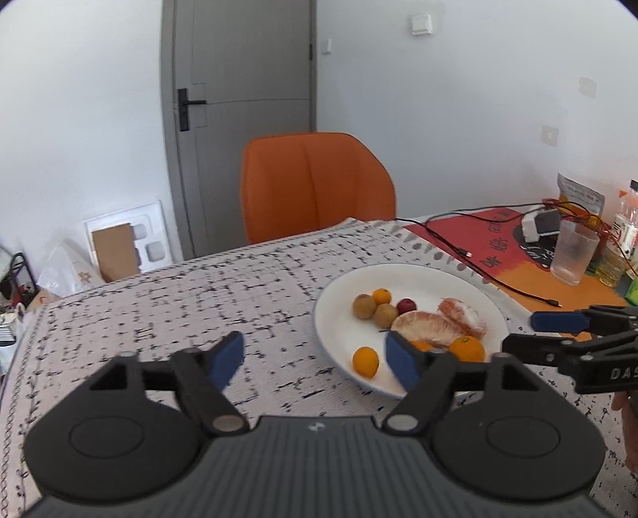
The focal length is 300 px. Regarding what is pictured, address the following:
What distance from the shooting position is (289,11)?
1242 millimetres

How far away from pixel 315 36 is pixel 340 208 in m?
1.31

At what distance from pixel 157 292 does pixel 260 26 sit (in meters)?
1.61

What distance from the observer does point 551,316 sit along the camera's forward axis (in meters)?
0.18

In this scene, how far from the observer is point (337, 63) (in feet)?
4.29

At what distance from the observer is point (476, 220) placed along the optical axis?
639 mm

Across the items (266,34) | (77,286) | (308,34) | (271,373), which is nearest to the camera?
(271,373)

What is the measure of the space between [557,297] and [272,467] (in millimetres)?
520

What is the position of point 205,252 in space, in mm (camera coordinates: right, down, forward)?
(-660, -79, 1674)

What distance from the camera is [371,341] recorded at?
0.30 m

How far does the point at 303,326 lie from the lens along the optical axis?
32.0 centimetres

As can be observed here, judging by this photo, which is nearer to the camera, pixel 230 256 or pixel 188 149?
pixel 230 256

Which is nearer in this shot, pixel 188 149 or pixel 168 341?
pixel 168 341

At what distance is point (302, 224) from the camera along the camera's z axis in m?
0.79

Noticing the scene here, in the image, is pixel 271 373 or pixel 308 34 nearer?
pixel 271 373

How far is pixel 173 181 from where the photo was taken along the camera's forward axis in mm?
1413

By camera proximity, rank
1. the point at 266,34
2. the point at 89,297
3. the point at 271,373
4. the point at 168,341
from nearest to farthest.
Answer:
1. the point at 271,373
2. the point at 168,341
3. the point at 89,297
4. the point at 266,34

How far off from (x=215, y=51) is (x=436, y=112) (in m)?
1.16

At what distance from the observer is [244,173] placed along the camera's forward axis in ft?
2.18

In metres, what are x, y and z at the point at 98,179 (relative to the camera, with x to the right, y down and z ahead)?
(-1.143, -0.450, 1.197)

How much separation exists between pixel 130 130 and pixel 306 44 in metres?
1.10

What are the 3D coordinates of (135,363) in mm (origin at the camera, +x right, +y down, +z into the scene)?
(-59, 32, 80)

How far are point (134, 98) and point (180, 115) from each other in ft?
0.92
